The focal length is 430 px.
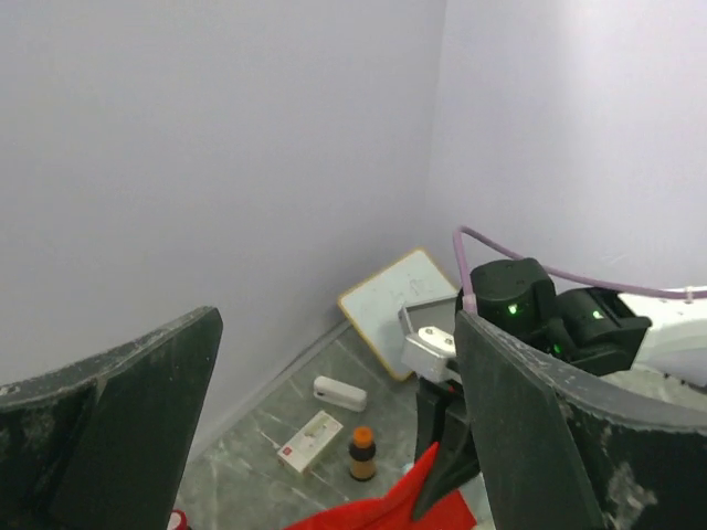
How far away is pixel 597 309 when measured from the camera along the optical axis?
1.359ft

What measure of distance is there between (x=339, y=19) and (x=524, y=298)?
1.810ft

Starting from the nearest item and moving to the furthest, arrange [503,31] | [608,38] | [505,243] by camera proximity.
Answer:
[608,38] → [503,31] → [505,243]

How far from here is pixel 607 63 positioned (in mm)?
770

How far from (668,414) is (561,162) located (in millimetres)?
942

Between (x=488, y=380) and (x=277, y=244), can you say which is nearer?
(x=488, y=380)

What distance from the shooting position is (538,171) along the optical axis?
3.041ft

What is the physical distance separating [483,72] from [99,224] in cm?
79.1

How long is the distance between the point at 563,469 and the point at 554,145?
0.938 m

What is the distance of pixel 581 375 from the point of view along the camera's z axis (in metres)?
0.090

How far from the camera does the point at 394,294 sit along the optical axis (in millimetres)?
959

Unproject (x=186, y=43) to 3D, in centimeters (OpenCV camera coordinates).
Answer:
(-19.7, -26.6, 50.8)

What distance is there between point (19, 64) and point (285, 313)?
56.9cm

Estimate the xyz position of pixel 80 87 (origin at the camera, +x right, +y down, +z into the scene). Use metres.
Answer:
(-0.280, -0.185, 0.439)

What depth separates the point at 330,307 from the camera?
989 millimetres

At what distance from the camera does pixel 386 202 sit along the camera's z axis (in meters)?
1.004

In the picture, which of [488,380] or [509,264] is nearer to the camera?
[488,380]

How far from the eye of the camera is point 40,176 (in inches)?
17.31

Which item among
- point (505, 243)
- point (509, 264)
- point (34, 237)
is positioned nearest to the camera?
point (509, 264)

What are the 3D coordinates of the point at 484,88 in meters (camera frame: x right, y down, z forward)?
(0.283, -0.384, 0.923)

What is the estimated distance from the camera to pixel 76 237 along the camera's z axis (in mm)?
489

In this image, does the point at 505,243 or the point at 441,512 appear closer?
the point at 441,512

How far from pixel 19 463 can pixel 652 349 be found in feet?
1.587
